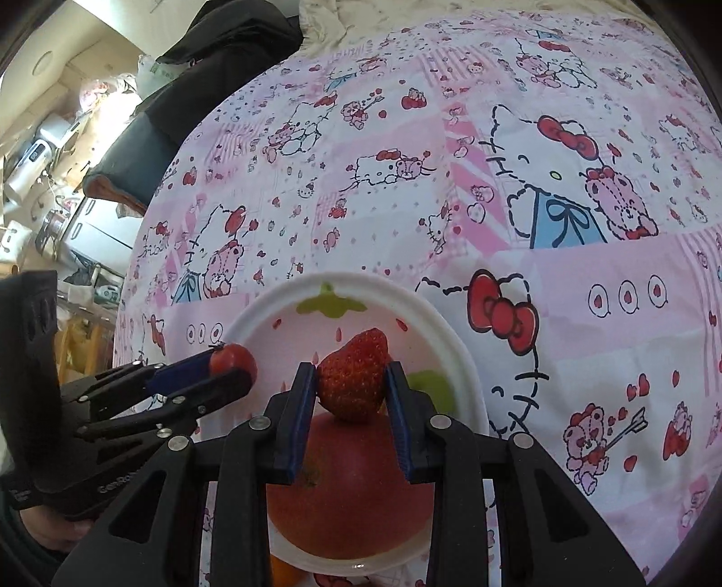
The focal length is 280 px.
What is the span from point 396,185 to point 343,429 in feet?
0.56

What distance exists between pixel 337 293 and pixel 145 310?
0.27 m

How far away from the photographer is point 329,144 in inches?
10.17

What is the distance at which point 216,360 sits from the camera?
0.16 meters

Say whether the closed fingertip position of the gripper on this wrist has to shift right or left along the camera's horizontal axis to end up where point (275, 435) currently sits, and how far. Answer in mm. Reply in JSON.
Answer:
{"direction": "left", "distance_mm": 23}

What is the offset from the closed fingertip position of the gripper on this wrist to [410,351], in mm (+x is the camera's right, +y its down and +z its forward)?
(33, -7, 24)

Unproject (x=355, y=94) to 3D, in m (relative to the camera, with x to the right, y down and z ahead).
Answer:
(0.007, -0.255, 0.277)

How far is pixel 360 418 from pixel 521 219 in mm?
137

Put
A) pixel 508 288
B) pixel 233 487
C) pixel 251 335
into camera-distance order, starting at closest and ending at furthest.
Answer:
1. pixel 233 487
2. pixel 508 288
3. pixel 251 335

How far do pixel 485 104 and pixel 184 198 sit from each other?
0.39 meters

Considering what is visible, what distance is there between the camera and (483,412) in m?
0.11

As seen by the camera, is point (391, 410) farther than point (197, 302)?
No

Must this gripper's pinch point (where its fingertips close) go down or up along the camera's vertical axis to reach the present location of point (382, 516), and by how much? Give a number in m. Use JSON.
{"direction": "down", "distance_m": 0.046}

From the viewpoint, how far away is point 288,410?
8.6 centimetres

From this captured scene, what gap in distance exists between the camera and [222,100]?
1.790ft

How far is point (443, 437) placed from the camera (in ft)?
0.23

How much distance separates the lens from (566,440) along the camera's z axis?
0.09 metres

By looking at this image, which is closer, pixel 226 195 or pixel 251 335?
pixel 251 335

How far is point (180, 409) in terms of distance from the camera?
11.1 cm

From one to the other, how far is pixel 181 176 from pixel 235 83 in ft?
1.72

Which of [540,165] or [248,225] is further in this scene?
[248,225]

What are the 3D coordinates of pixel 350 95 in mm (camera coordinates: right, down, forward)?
(1, -256, 280)

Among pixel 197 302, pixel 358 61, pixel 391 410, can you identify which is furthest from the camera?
pixel 358 61

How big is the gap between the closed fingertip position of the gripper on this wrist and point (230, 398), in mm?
75

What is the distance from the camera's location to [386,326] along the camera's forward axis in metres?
0.17

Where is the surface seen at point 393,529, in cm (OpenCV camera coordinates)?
(1.8, 9.2, 8.3)

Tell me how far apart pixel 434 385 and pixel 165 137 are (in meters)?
0.61
